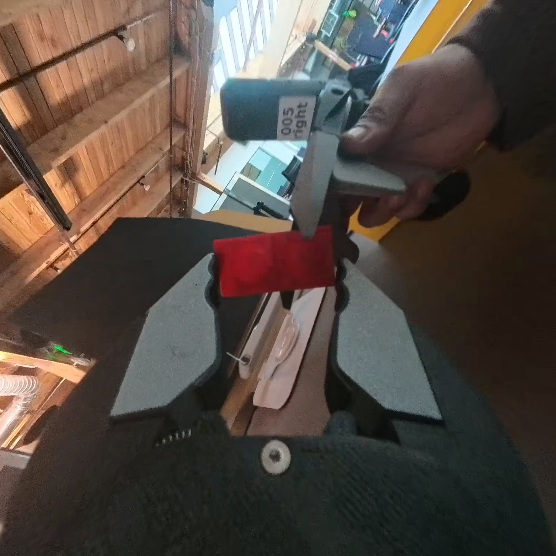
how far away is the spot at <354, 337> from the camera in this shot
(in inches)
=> Its depth is about 3.2 in.
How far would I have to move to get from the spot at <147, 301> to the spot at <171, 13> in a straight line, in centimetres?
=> Around 465.8 cm.
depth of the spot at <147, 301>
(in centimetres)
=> The camera is 39.1 cm from the spot at <147, 301>.
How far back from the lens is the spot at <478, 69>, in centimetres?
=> The camera is 16.1 cm from the spot at <478, 69>.
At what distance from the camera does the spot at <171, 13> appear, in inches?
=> 129.8 in or so.
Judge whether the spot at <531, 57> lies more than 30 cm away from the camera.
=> No.
